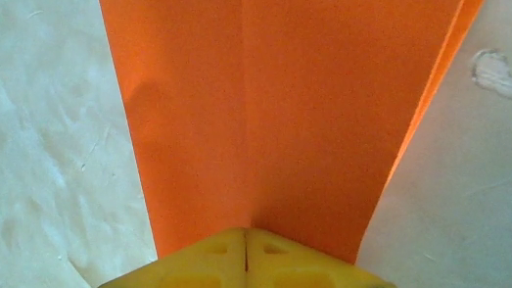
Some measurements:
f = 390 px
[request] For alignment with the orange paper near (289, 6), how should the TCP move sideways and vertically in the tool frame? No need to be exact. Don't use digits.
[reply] Right by one centimetre, up by six centimetres.
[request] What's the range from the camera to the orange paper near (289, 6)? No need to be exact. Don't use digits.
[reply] Eight centimetres.
